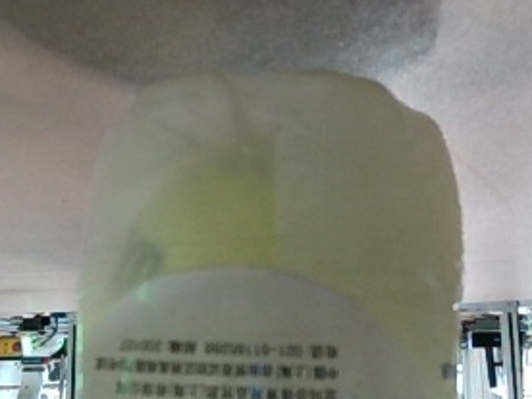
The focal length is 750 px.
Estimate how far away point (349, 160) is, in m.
0.119
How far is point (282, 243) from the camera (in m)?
0.113
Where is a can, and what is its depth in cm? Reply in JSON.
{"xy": [268, 344], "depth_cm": 10.9}
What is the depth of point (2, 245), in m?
0.419
